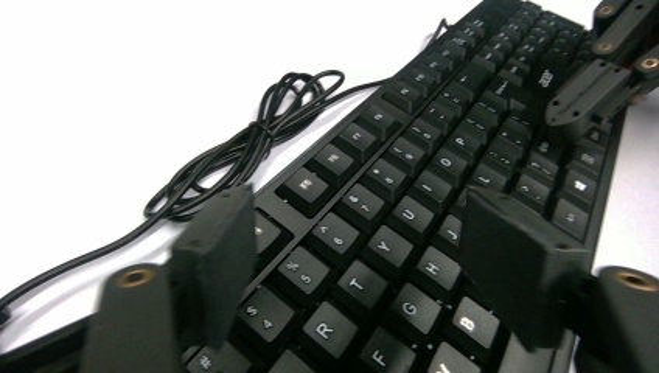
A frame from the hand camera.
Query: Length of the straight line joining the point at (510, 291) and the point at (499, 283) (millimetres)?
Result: Approx. 4 mm
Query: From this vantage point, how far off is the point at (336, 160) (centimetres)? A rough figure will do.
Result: Approx. 15 cm
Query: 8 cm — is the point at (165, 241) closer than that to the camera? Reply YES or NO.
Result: NO
